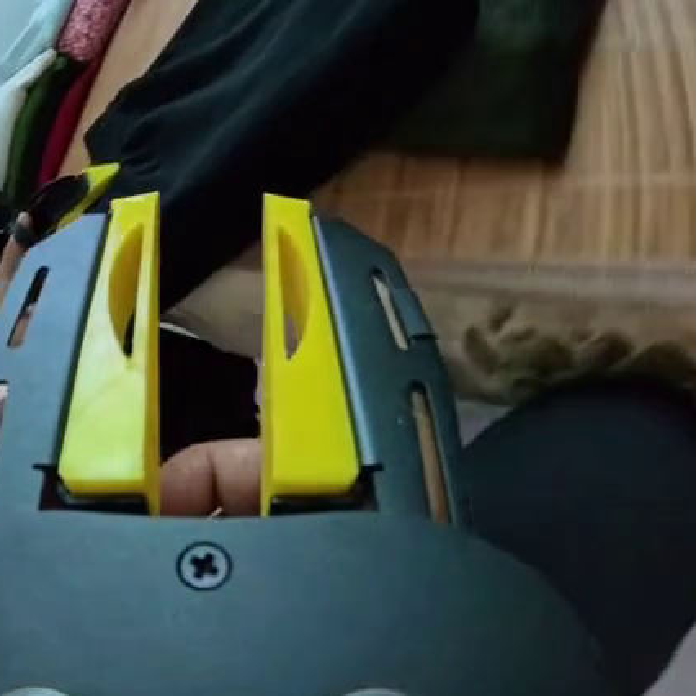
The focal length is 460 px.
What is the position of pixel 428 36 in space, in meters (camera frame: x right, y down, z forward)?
(0.061, -0.185, 0.242)

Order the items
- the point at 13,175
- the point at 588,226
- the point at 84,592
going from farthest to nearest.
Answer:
the point at 13,175
the point at 588,226
the point at 84,592

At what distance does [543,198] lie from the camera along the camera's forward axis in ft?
0.786

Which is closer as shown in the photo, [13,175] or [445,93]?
[445,93]

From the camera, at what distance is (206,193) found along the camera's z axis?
1.042 ft

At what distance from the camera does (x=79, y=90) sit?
0.925 m

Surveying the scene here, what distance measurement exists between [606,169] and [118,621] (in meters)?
0.266

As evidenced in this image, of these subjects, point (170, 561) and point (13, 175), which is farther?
point (13, 175)

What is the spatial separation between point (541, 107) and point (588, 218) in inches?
2.61

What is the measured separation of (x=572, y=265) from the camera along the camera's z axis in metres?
0.227

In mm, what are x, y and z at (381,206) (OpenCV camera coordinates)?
(25, -95, 310)

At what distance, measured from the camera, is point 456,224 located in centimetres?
27.4

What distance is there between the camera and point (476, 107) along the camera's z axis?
24.9cm

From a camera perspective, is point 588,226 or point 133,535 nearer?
point 133,535

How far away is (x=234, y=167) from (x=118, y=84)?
2.439 ft

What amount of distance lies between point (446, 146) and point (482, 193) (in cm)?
3.8

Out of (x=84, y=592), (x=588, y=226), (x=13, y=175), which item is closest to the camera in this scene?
(x=84, y=592)

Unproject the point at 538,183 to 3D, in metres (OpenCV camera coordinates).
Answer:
(0.111, -0.084, 0.241)

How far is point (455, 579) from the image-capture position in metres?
0.058

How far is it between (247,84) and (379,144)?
0.115m

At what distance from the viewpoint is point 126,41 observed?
82.0 centimetres

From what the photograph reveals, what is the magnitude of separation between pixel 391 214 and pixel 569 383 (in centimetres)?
15.5

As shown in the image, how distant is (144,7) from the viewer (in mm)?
794
